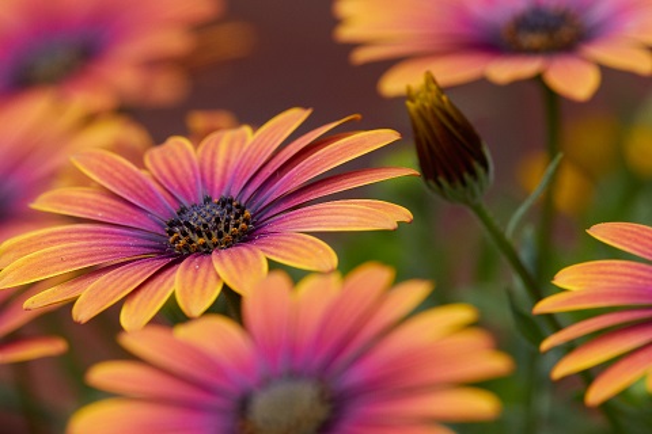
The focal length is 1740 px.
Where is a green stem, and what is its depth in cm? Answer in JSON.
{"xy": [552, 185], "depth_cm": 29.9}
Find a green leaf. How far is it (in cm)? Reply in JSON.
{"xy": [533, 195], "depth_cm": 26.5}
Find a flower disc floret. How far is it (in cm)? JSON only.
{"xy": [208, 225], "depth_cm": 26.6}
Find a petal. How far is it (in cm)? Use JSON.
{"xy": [334, 186], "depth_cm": 25.4}
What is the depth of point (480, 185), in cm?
26.9
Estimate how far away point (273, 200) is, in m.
0.27
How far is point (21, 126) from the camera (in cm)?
34.2
